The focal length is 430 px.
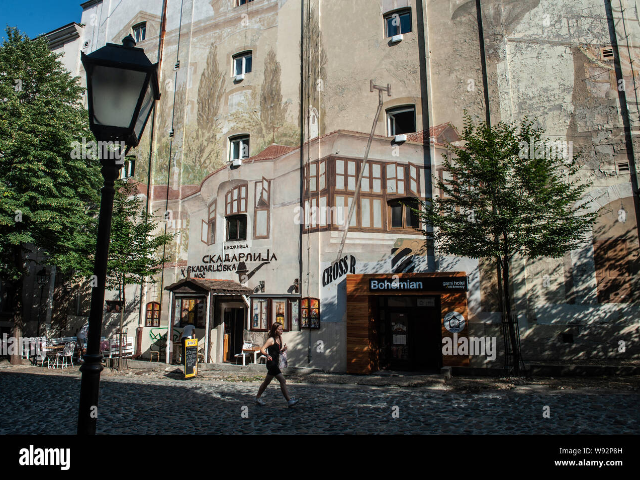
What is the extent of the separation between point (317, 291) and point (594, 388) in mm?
9245

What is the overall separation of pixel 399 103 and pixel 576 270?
29.7ft

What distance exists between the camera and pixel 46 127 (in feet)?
57.4

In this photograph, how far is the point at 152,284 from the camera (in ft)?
66.9

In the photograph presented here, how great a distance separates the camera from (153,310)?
2006 cm

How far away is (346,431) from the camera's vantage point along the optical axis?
25.5 ft

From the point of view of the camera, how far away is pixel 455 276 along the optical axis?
1476 cm

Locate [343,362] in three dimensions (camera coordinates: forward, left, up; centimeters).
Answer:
(1576, -85, -449)

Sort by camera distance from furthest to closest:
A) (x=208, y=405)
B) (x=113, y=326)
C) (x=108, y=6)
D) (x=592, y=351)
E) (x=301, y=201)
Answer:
(x=108, y=6)
(x=113, y=326)
(x=301, y=201)
(x=592, y=351)
(x=208, y=405)

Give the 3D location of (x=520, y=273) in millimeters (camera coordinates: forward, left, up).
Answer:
(15221, -7105, -1196)

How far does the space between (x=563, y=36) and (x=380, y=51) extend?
7.08 m

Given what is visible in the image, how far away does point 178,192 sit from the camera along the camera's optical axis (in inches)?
827

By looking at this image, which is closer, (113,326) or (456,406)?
(456,406)

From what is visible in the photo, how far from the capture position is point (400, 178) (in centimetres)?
1671

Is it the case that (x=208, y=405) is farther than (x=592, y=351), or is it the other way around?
(x=592, y=351)

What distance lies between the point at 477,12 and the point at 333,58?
6.03m

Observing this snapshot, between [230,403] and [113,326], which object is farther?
[113,326]

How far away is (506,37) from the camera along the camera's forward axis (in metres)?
16.8

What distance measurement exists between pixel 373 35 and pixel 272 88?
16.3ft

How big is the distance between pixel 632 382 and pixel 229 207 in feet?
51.7

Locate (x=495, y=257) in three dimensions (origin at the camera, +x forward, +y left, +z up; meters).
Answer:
(12.84, -5.27, -0.51)

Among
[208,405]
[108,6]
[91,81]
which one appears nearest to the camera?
[91,81]

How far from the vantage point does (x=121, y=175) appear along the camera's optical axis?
23113 millimetres
